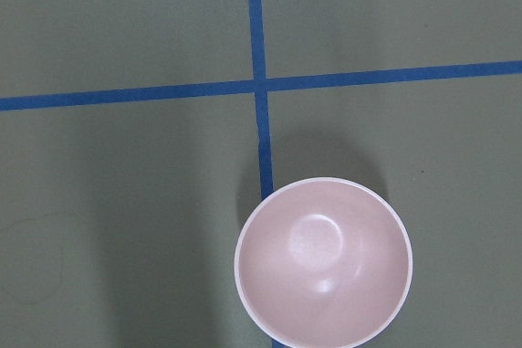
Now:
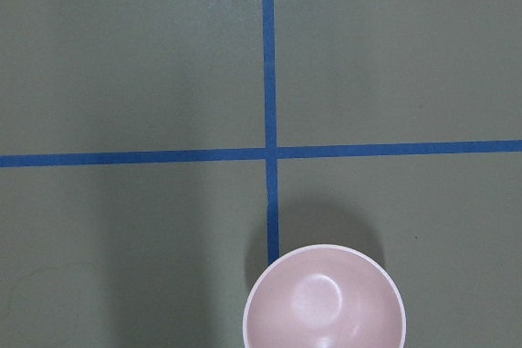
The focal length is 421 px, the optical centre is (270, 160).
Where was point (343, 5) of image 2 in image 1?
out of view
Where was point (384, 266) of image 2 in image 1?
[388, 203]
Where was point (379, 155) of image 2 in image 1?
[379, 83]
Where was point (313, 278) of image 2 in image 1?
[310, 217]
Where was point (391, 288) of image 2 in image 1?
[395, 222]
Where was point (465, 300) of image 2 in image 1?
[477, 236]
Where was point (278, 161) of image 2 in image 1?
[268, 93]
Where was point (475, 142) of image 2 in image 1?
[486, 64]
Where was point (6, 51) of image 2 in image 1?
out of view
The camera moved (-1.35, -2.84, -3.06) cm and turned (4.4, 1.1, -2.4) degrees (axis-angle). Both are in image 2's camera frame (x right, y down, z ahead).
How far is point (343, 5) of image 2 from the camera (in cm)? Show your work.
In image 1: out of view, so can't triangulate
Depth by eye ≈ 38.1 cm
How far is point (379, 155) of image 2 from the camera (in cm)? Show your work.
In image 1: (379, 83)
Lens distortion: small
Without the rotation = (379, 83) rotated by (-4.4, -1.1, 2.4) degrees = (372, 121)
Parallax in y = 121 − 155 = -34 px
Pixels from centre = 121 − 160 = -39 px
Depth = (focal length × move down − pixels from centre × move ahead) / parallax = (421 × (-2.84) − (-39) × (-3.06)) / (-34) = (-1195.64 − 119.34) / (-34) = -1314.98 / (-34) = 38.7 cm
